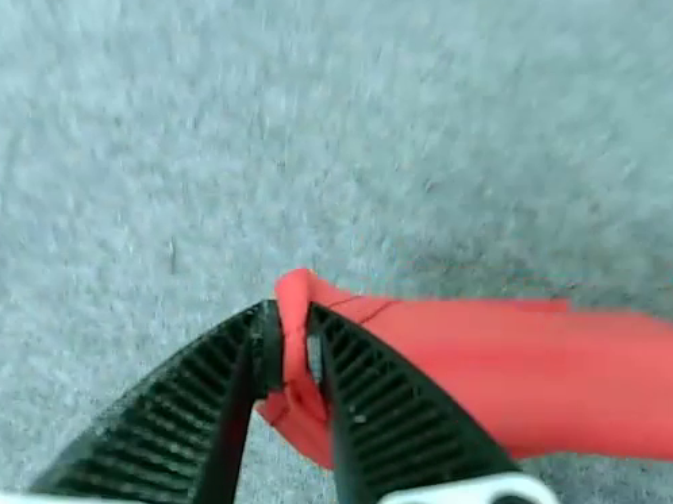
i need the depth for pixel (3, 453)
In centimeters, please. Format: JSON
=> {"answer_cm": 25.9}
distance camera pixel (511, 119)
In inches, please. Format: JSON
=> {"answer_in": 12.7}
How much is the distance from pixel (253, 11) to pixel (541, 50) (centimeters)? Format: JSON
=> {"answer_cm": 15.4}
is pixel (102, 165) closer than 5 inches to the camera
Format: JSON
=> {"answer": false}
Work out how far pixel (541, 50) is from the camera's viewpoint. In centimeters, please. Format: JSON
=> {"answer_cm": 33.0}
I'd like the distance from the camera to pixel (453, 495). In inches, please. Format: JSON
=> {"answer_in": 3.0}
